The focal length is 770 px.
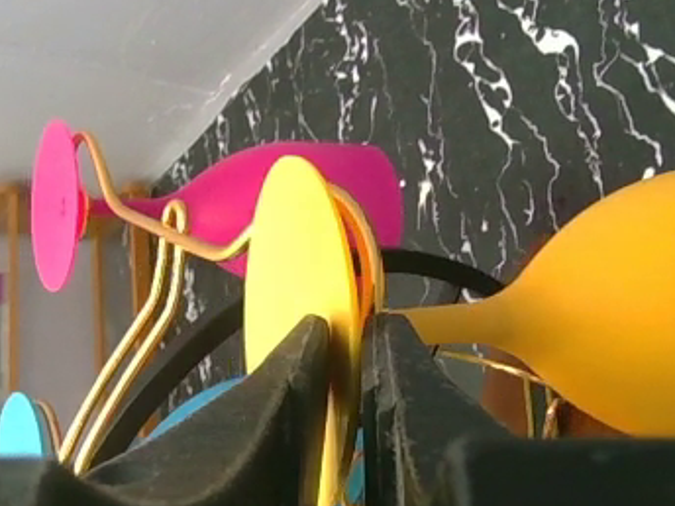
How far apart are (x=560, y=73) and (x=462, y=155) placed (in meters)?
0.092

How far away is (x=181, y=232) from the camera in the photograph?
0.256 m

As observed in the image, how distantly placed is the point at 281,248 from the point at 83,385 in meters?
0.932

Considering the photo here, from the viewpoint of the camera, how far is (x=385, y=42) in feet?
1.917

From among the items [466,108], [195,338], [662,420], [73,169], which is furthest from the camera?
[466,108]

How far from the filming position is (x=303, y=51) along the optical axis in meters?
0.683

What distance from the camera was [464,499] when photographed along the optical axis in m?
0.037

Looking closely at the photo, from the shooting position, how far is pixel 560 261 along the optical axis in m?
0.177

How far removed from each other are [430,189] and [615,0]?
178mm

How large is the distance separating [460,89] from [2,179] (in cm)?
62.9

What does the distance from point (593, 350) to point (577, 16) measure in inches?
12.76

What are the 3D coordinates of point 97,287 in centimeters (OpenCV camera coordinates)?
(-32.5, 4.6, 107.3)

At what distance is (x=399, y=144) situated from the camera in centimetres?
56.6

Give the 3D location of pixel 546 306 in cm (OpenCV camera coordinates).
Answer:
(4.7, 1.2, 17.1)

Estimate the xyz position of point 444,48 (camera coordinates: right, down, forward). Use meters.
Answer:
(0.075, -0.143, 0.531)

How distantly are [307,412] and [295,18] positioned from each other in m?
0.619

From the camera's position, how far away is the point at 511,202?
1.556 feet

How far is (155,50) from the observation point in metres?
0.733

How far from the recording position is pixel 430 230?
0.536 m

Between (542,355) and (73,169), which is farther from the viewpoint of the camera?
(73,169)

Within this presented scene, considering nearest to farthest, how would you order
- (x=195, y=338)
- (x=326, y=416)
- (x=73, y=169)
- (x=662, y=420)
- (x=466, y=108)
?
(x=326, y=416)
(x=662, y=420)
(x=195, y=338)
(x=73, y=169)
(x=466, y=108)

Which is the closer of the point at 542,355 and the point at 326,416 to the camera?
the point at 326,416

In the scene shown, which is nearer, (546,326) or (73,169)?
(546,326)
